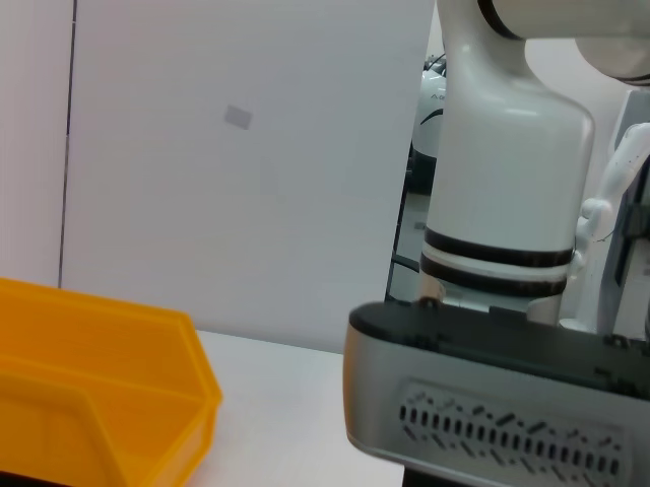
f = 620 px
(1) What's the distance from my viewpoint to the surface at (147, 108)? In mm, please. Number only.
Solution: 709
(2) how far apart the surface at (147, 108) and the surface at (52, 20)
In mm, please. Number only.
Solution: 128
(3) Can you tell how far the surface at (339, 109) is from the camera? In mm, please. Number only.
Solution: 700
(4) Would you say the surface at (291, 253) sits under 1600 millimetres away from the camera?
Solution: Yes
(5) What is the Euclidean distance between the surface at (43, 126) and the surface at (339, 109)? In mm, please. Number only.
Solution: 322
(6) What is the depth value of the surface at (195, 463)? In mm, please. Number only.
Solution: 428
(7) Checking: how far is the surface at (327, 195) from my camera right now? In mm, please. Number only.
Solution: 722
